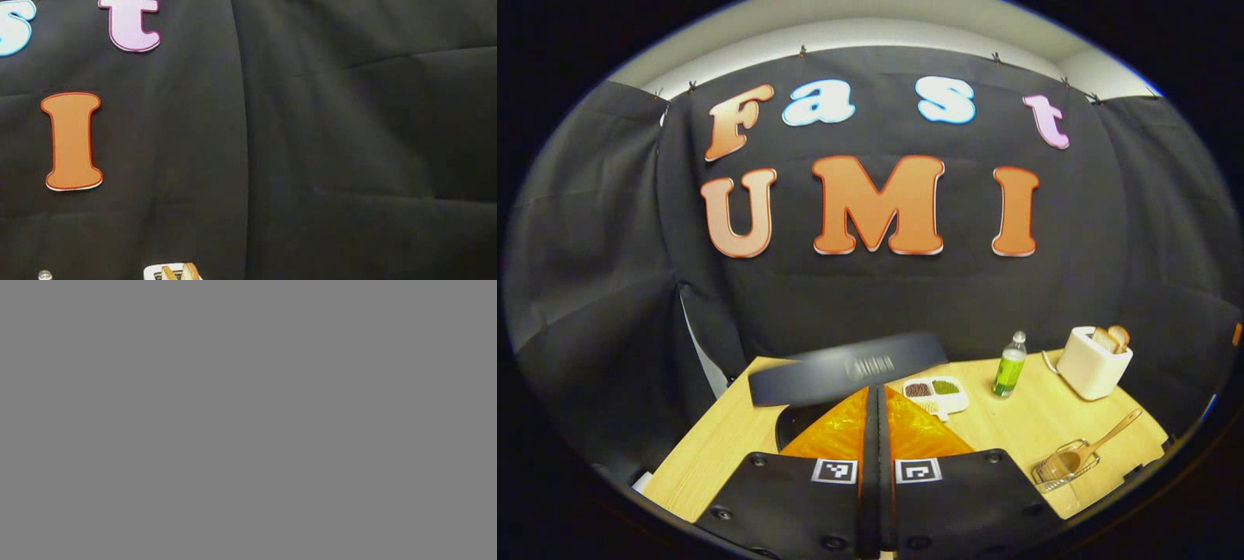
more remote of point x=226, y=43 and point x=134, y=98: Point x=226, y=43
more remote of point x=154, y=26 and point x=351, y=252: Point x=154, y=26
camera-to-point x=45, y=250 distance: 65.1 cm
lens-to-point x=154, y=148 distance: 86.3 cm
